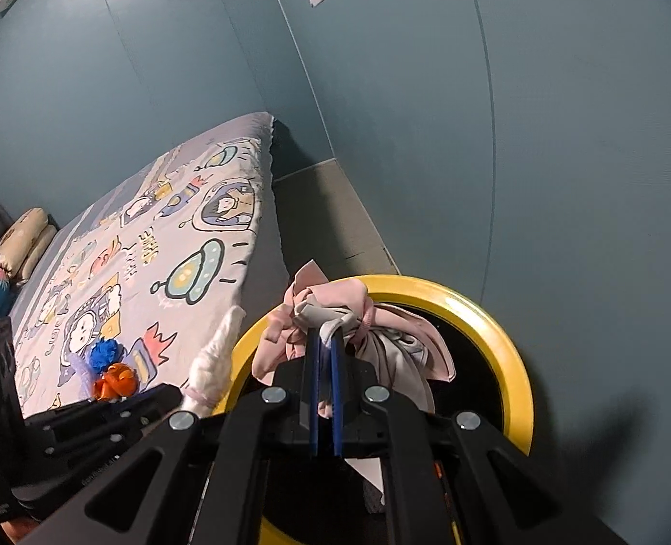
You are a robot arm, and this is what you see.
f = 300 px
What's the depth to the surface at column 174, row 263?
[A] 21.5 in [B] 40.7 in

A

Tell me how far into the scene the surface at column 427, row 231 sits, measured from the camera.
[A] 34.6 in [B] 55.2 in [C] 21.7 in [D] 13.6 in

C

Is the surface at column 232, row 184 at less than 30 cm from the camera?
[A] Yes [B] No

B

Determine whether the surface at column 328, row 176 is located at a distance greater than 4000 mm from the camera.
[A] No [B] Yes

A

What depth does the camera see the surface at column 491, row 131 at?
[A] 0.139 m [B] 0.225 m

B

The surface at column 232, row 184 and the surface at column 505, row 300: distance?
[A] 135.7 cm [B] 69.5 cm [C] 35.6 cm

B

